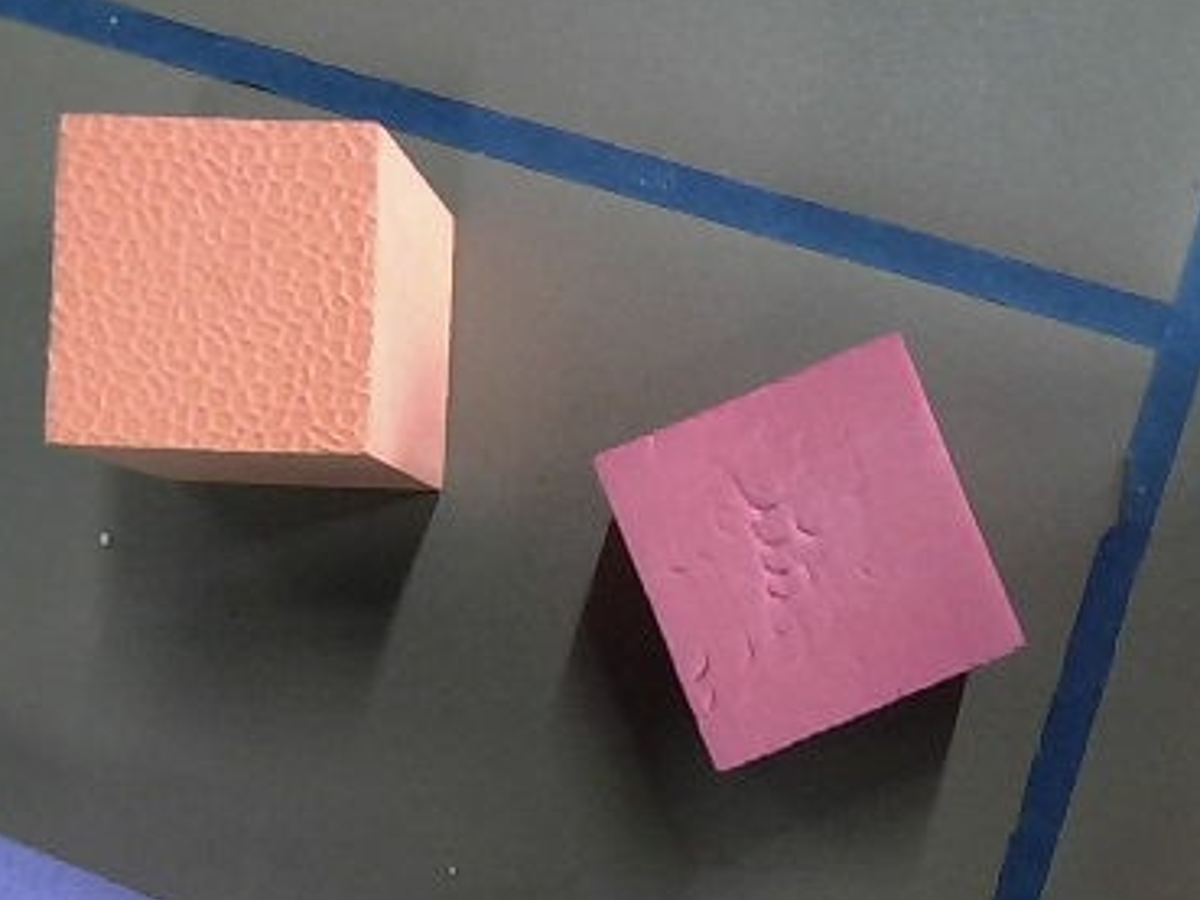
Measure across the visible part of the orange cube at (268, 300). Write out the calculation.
Real span ≈ 7.6 cm
Endpoints: (54, 292), (447, 308)
Span in the image = √((447 − 54)² + (308 − 292)²) = 393 px
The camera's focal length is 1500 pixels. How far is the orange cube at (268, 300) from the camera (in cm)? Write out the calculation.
Distance from the camera = focal length × real span ÷ span in the image = 1500 × 7.6 ÷ 393 = 29.0 cm
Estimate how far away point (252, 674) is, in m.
0.330
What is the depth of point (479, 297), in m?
0.328
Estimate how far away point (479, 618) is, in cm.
32.8
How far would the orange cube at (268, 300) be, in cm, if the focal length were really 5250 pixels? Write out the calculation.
Distance from the camera = focal length × real span ÷ span in the image = 5250 × 7.6 ÷ 393 = 101.5 cm
